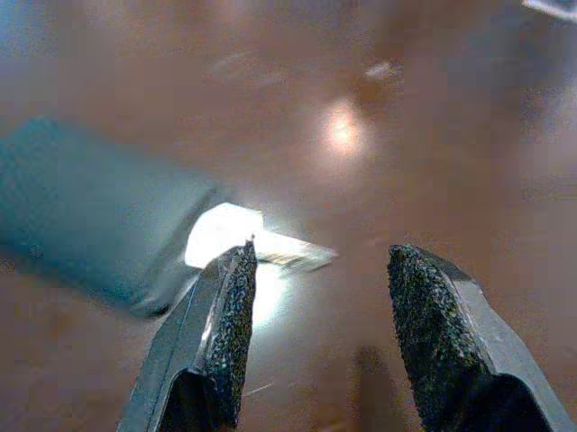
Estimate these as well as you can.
[request] Which is further into the scene, the point at (x=275, y=392) or the blurred case located at (x=90, y=206)?
[A] the blurred case located at (x=90, y=206)
[B] the point at (x=275, y=392)
[reply] A
[request] I'd like to know which is nearer the camera: the point at (x=187, y=378) or the point at (x=60, y=141).
[A] the point at (x=60, y=141)
[B] the point at (x=187, y=378)
[reply] B
[request] depth from camera for the point at (x=216, y=341)
[A] 14.9 centimetres
[B] 3.4 centimetres
[C] 1.6 centimetres
[D] 7.1 centimetres
[reply] D
[request] Based on this photo, what's the distance between the point at (x=216, y=341) and the blurred case located at (x=90, y=206)?
[A] 5.3 centimetres
[B] 9.7 centimetres
[C] 2.9 centimetres
[D] 1.6 centimetres
[reply] B
[request] Compute the depth of the point at (x=133, y=311) in camera coordinates.
[A] 7.6 centimetres
[B] 12.0 centimetres
[reply] B
[request] Would you say the point at (x=294, y=133) or the point at (x=194, y=373) is farther from the camera?
[A] the point at (x=294, y=133)
[B] the point at (x=194, y=373)
[reply] A
[request] Could you tell me how far apart the point at (x=294, y=133) and the point at (x=187, y=378) really are?
[A] 3.9 centimetres
[B] 28.0 centimetres
[C] 14.5 centimetres
[D] 7.5 centimetres
[reply] C
[request] If I drew a straight line from the point at (x=275, y=392) to the point at (x=60, y=141), how long would it be?
[A] 39.1 centimetres
[B] 19.4 centimetres
[C] 27.5 centimetres
[D] 13.7 centimetres
[reply] D
